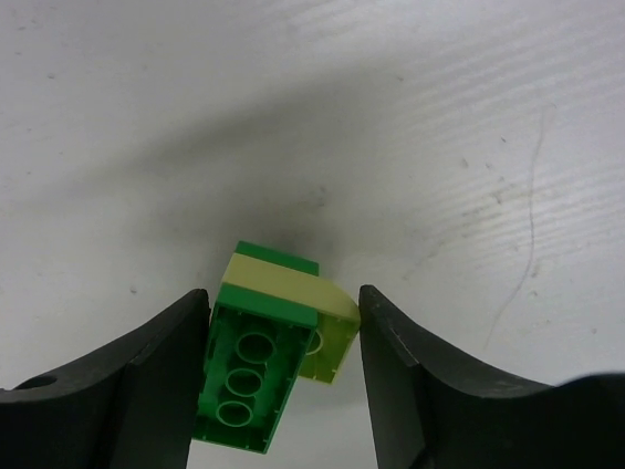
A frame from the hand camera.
| pixel (x=80, y=180) depth value (cm) | 17.0 |
| distance from camera to pixel (x=6, y=60) (cm) | 15.4 |
| nearer item, pixel (x=346, y=11) vs pixel (x=122, y=438) | pixel (x=122, y=438) |
| camera range to pixel (x=414, y=429) (cm) | 7.8 |
